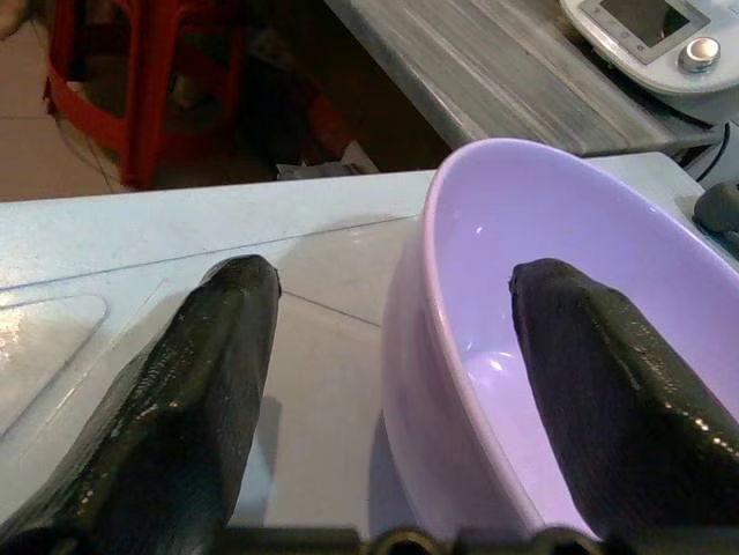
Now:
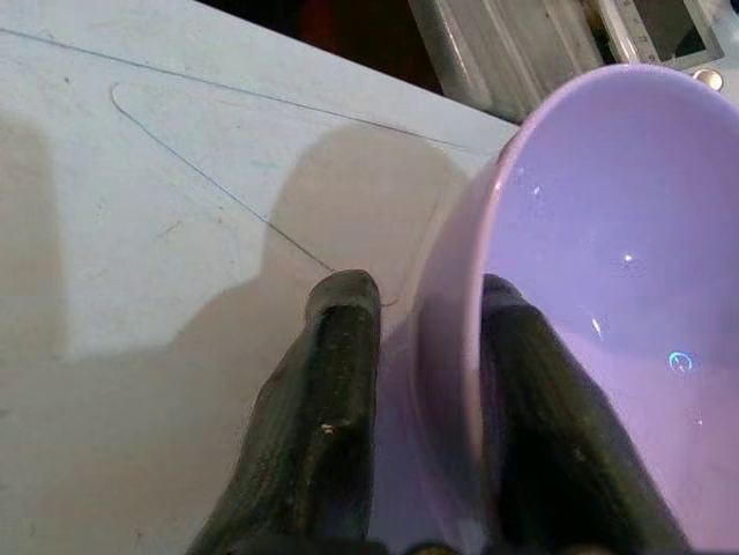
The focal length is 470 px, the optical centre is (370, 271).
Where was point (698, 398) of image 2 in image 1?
out of view
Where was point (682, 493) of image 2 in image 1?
out of view
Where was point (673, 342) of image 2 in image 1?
out of view
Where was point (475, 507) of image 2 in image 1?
on the gripper
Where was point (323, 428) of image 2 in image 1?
on the gripper
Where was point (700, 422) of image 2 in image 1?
out of view
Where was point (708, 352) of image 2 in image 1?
out of view
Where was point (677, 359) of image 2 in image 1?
out of view
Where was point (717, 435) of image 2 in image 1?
out of view
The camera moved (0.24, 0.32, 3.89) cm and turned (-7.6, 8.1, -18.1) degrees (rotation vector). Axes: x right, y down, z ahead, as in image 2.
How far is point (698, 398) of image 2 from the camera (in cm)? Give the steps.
In image 1: out of view, so can't triangulate
Depth ≈ 15.6 cm
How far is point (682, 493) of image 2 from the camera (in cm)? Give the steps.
In image 1: out of view, so can't triangulate
Depth ≈ 14.9 cm
